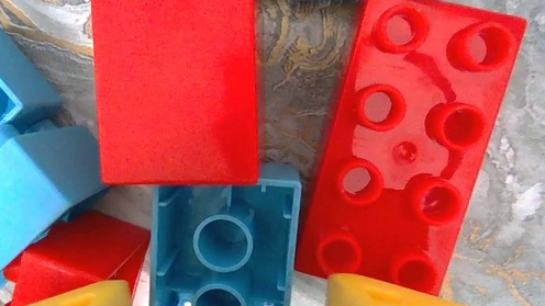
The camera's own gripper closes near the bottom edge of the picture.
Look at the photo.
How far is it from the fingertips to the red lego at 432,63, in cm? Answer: It measures 6.6 centimeters.
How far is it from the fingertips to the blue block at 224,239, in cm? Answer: It measures 1.4 centimeters.
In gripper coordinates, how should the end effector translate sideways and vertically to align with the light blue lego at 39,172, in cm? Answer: The gripper should go 4.0 centimeters left and 2.7 centimeters up.
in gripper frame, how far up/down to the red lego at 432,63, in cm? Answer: In the end effector's frame, the vertical correction needed to align with the red lego at 432,63 is 4.8 centimeters up.
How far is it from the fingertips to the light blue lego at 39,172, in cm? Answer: It measures 4.9 centimeters.
